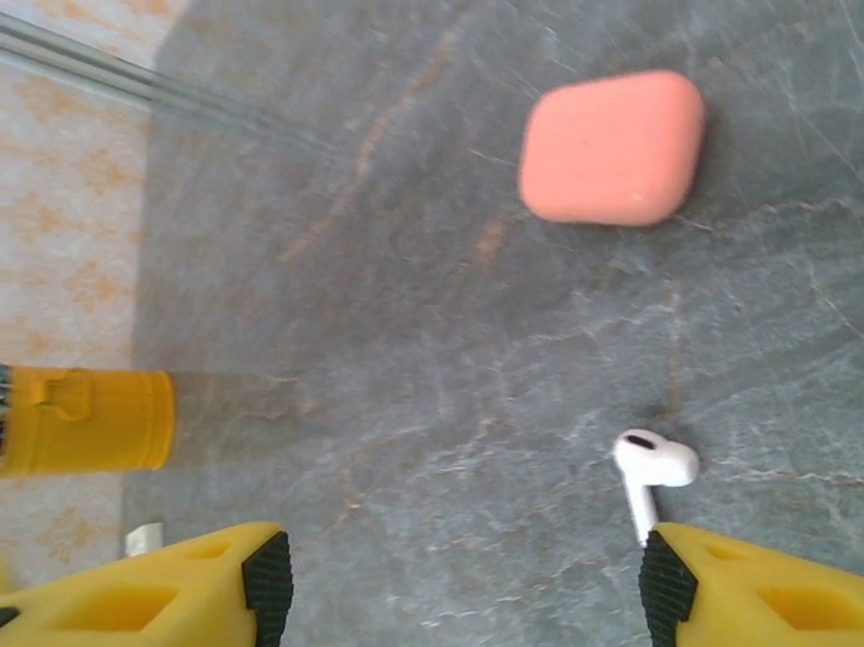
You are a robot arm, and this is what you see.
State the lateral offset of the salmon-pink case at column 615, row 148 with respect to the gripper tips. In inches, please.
right by 1.7 inches
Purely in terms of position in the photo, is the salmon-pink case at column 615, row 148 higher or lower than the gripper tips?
higher
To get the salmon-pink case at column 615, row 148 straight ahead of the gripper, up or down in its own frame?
up
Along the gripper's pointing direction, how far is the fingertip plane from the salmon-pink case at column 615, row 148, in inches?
4.1 inches
